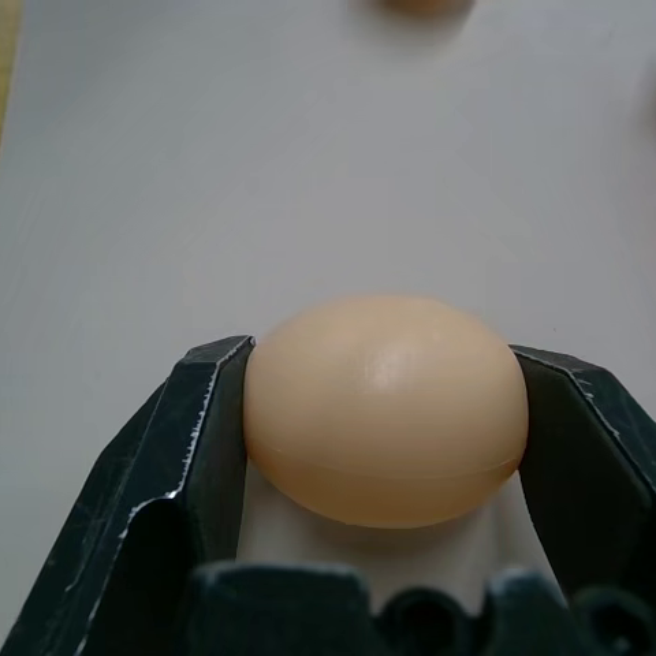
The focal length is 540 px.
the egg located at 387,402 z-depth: 7.6 cm.
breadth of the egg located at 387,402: 4.5 cm.
